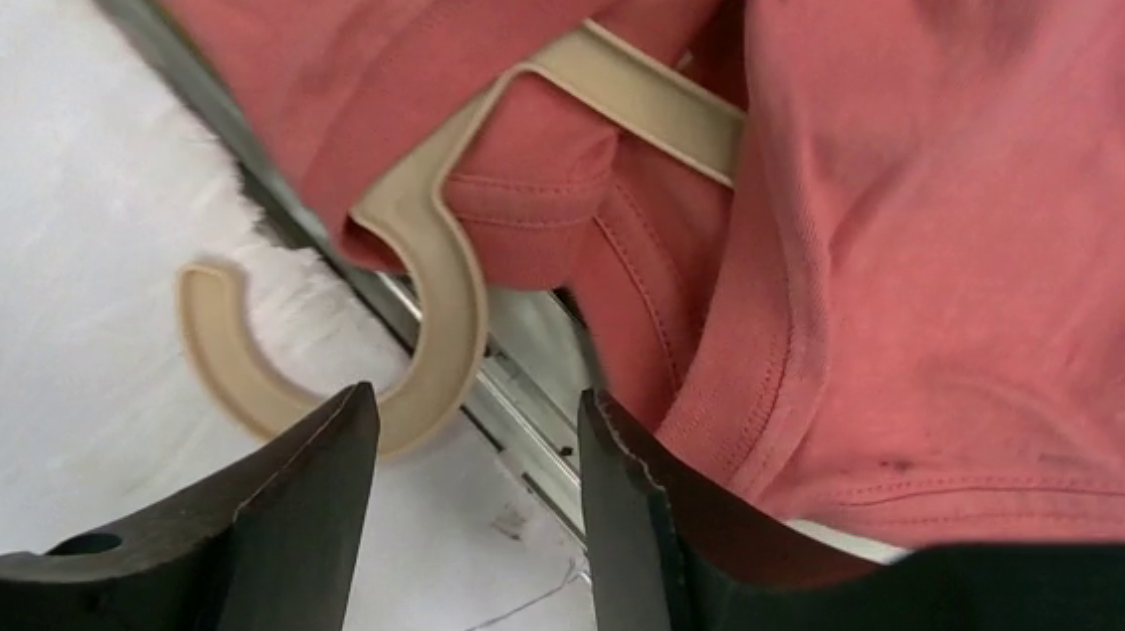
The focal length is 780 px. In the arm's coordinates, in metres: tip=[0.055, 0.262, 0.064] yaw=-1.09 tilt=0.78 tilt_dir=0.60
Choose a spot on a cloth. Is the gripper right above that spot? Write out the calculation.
Cloth: at (887, 339)
Going straight down, the gripper lands at: (509, 363)
Gap right in the image ≈ 0.085 m
Gap up in the image ≈ 0.012 m
Image right, in the arm's axes = (cos(yaw), sin(yaw)) = (cos(-1.09), sin(-1.09)) = (0.462, -0.887)
Image up, in the arm's axes = (-sin(yaw), cos(yaw)) = (0.887, 0.462)
Move = gap right × image right + gap up × image up = 0.085 × (0.462, -0.887) + 0.012 × (0.887, 0.462) = (0.050, -0.070) m
Target = tip + move = (0.055, 0.262) + (0.050, -0.070) = (0.105, 0.192) m
Distance to move = √(0.050² + (-0.070)²) = 0.086 m
Lined up (within 0.02 m)? 0.086 ≥ 0.02, so no
